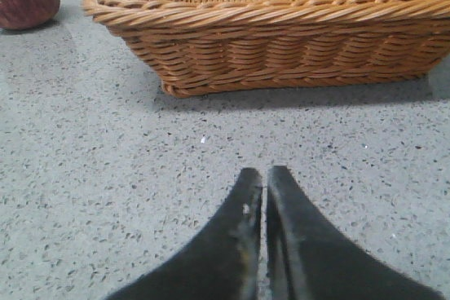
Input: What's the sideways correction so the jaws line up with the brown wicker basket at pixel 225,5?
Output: 0.016 m left
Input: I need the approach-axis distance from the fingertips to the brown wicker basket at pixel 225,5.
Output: 0.105 m
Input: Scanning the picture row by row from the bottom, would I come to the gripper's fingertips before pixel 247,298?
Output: no
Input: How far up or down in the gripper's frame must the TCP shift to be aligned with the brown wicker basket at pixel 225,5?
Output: 0.046 m up
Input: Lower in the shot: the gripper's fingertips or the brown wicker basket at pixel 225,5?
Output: the gripper's fingertips
